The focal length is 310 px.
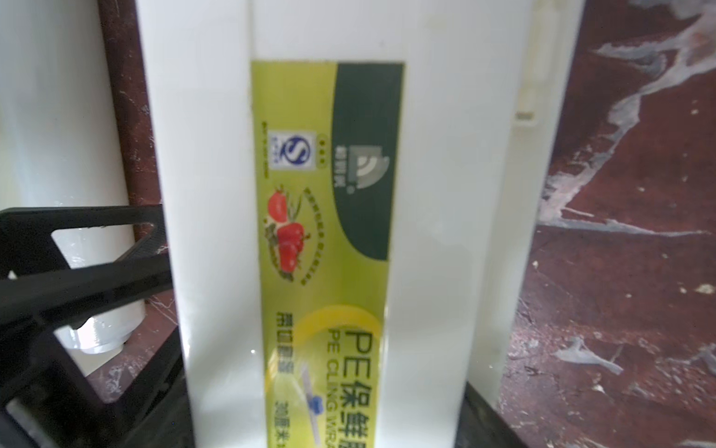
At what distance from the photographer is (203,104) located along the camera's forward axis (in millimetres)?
62

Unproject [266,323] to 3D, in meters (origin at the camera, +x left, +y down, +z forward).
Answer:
(0.024, 0.023, 0.078)

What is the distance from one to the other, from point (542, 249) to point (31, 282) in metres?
0.190

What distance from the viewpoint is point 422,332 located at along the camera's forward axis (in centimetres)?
8.1

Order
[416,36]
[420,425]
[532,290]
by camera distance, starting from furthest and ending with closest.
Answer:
[532,290]
[420,425]
[416,36]

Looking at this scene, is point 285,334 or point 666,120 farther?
point 666,120

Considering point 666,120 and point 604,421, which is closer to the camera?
point 666,120

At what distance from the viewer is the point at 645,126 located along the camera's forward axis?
0.135 m

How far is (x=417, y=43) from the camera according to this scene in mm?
62

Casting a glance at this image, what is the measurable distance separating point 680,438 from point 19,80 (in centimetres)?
38.9

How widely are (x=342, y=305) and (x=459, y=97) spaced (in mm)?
51

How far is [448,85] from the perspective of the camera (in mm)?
65

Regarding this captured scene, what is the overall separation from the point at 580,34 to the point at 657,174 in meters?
0.060

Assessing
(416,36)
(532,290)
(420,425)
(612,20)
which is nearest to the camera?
(416,36)

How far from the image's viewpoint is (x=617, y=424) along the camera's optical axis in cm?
17.0

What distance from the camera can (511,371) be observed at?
18.0 centimetres

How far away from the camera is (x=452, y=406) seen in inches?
3.42

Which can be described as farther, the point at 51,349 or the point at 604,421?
the point at 604,421

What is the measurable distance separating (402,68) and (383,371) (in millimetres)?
68

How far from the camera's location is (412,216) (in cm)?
7.2

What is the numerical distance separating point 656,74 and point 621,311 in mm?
92

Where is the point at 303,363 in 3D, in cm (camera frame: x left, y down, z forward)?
(1.5, 3.4, 8.2)

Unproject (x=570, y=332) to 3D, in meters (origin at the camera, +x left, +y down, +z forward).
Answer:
(-0.100, 0.048, 0.165)
